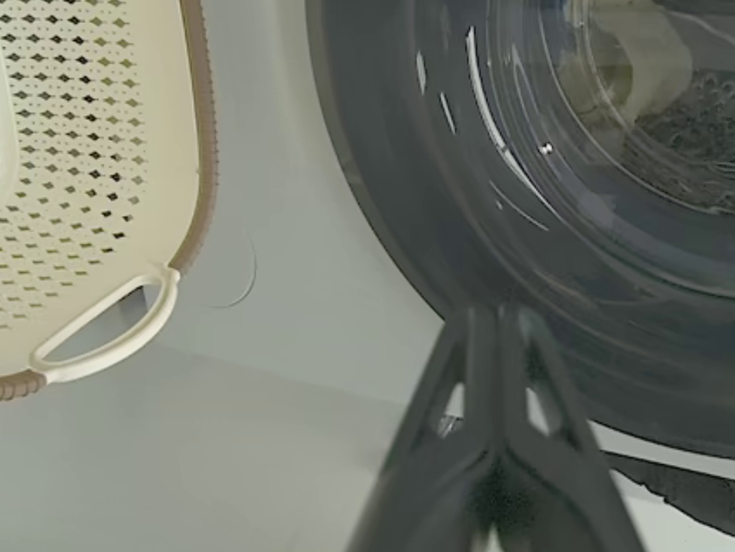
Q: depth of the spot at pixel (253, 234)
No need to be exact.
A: It's 59 centimeters away.
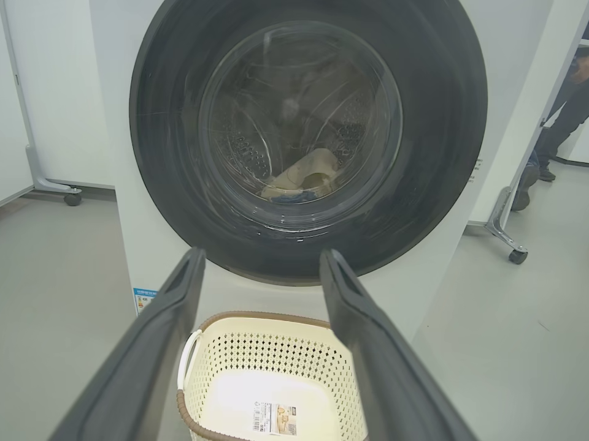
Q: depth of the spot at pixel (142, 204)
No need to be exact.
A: It's 48 centimeters away.
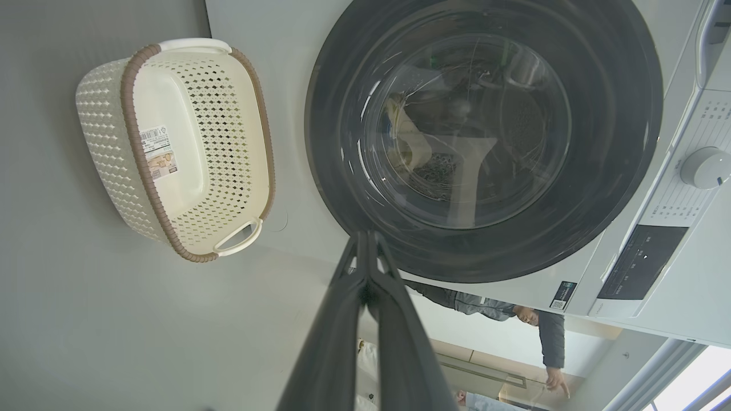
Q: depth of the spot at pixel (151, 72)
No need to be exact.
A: It's 41 centimeters away.
